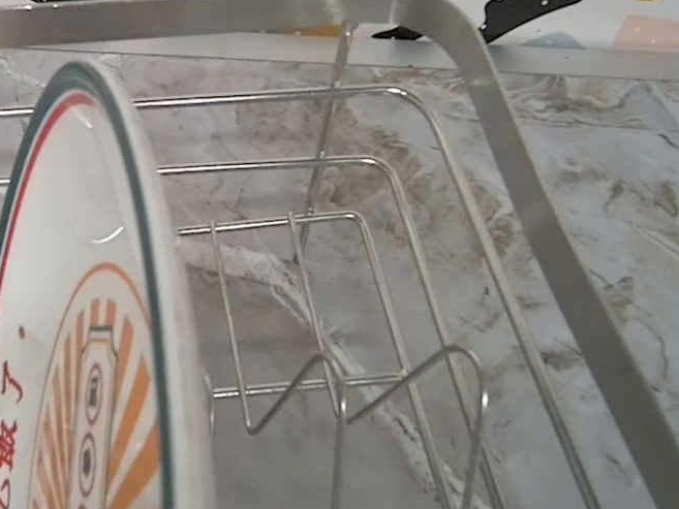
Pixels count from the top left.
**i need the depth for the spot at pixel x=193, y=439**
0.072 metres

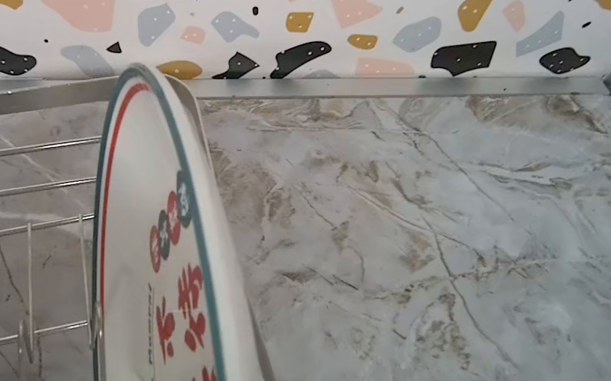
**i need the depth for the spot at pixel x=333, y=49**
0.432 metres

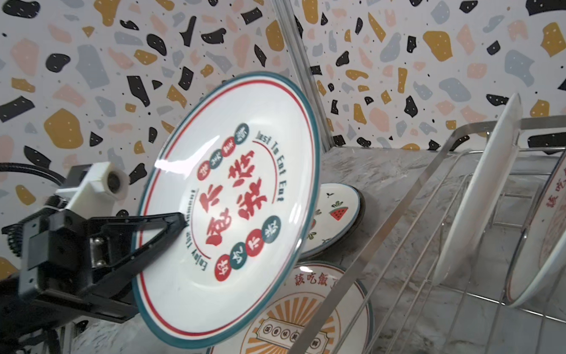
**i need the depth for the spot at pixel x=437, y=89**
0.555 metres

